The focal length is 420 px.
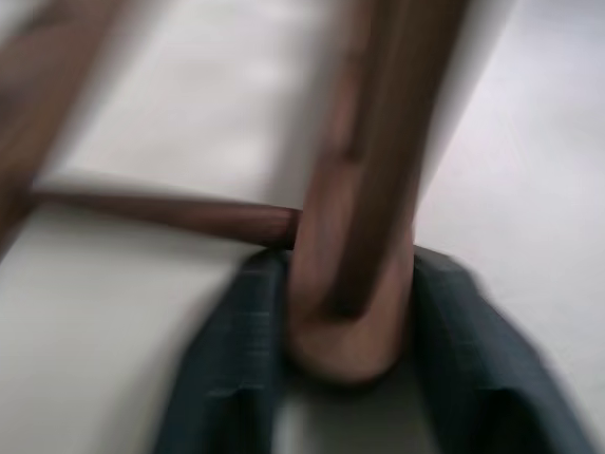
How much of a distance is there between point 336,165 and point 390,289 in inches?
1.41

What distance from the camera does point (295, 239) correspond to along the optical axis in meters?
0.094

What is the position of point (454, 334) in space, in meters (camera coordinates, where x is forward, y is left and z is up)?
(0.066, -0.024, -0.017)

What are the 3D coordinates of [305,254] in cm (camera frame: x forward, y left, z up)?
(8.6, -0.1, -0.6)

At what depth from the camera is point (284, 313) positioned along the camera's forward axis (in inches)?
3.07

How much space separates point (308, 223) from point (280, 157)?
4.4 centimetres

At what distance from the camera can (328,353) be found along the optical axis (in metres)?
0.078

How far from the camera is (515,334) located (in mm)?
70

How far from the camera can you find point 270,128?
14.0 cm

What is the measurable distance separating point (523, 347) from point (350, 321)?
0.029 meters

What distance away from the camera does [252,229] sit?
10.3cm

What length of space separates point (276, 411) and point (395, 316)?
30 mm

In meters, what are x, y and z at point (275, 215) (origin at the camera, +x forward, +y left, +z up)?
(0.104, 0.007, 0.003)

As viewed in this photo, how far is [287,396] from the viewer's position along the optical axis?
8.4cm

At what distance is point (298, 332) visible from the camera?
0.078m

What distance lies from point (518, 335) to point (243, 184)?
3.11 inches

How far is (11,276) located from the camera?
10.3 cm
